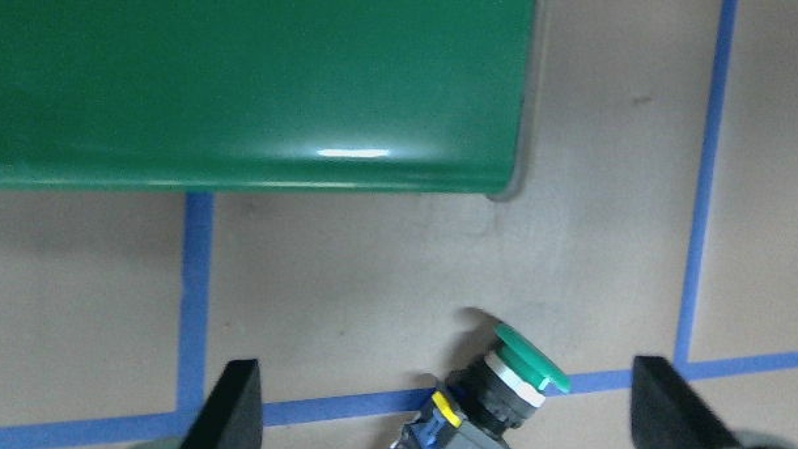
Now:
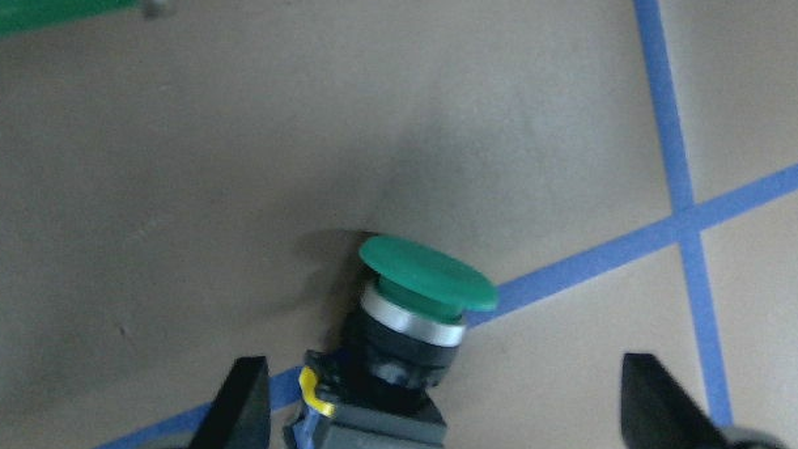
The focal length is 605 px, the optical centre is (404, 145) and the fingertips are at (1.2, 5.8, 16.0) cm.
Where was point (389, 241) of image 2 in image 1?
[508, 329]
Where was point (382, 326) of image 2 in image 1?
[498, 378]
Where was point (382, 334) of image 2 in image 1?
[496, 383]
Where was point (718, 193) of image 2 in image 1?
[707, 359]
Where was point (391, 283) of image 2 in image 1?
[512, 353]
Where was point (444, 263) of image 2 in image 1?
[538, 352]
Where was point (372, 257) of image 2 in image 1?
[502, 334]
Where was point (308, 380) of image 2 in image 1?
[442, 400]
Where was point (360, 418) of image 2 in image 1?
[470, 432]
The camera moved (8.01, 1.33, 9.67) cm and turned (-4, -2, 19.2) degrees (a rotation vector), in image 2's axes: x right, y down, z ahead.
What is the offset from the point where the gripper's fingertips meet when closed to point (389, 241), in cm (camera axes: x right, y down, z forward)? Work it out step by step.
In image 1: (508, 329)
Lens distortion: small
Corrected for the turn = (508, 329) rotated by (4, 2, -19.2) degrees = (575, 239)
Parallax in x = 575 − 389 = 186 px
Pixels from centre = 575 − 404 = 171 px
Depth = (focal length × move right − pixels from centre × move ahead) ÷ parallax = (605 × 8.01 − 171 × 9.67) ÷ 186 = (4846.05 − 1653.57) ÷ 186 = 3192.48 ÷ 186 = 17.2 cm
Right of the camera = (x − centre x) × depth ÷ focal length = (389 − 404) × 17.2 ÷ 605 = -0.4 cm
Down from the camera = (y − centre y) × depth ÷ focal length = (241 − 145) × 17.2 ÷ 605 = 2.7 cm
Offset = (right, down, depth) − fingertips = (-0.4, 2.7, 17.2) − (1.2, 5.8, 16.0) = (-1.6, -3.1, 1.2) cm
Would closing now pinch that exact spot? no
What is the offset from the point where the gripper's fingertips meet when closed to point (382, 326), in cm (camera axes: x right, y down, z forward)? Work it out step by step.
In image 1: (498, 378)
Lens distortion: small
Corrected for the turn = (498, 378) rotated by (4, 2, -19.2) degrees = (581, 287)
Parallax in x = 581 − 382 = 199 px
Pixels from centre = 581 − 404 = 177 px
Depth = (focal length × move right − pixels from centre × move ahead) ÷ parallax = (605 × 8.01 − 177 × 9.67) ÷ 199 = (4846.05 − 1711.59) ÷ 199 = 3134.46 ÷ 199 = 15.8 cm
Right of the camera = (x − centre x) × depth ÷ focal length = (382 − 404) × 15.8 ÷ 605 = -0.6 cm
Down from the camera = (y − centre y) × depth ÷ focal length = (326 − 145) × 15.8 ÷ 605 = 4.7 cm
Offset = (right, down, depth) − fingertips = (-0.6, 4.7, 15.8) − (1.2, 5.8, 16.0) = (-1.8, -1.1, -0.2) cm
Would closing now pinch that exact spot? maybe
